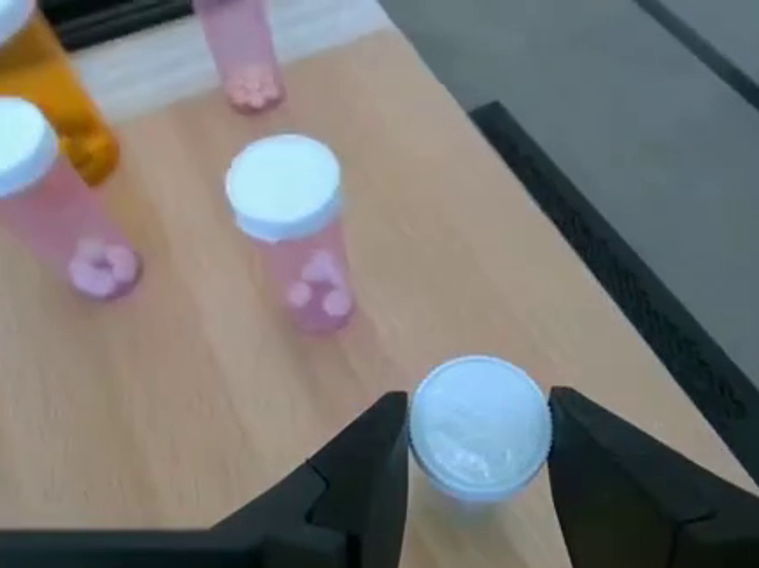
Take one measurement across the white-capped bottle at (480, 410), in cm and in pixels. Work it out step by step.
Physical size: about 2.6 cm
Opposite edges: (480, 356), (480, 502)
Size in the image = 502 - 356 = 146 px
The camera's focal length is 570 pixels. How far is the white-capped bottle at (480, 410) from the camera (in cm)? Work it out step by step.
Depth = focal length * physical size / size in the image = 570 * 2.6 / 146 = 10.2 cm
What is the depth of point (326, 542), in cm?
5.6
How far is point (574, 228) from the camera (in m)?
1.305
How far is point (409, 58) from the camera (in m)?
0.237
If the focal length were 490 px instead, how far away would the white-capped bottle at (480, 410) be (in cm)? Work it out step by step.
Depth = focal length * physical size / size in the image = 490 * 2.6 / 146 = 8.7 cm
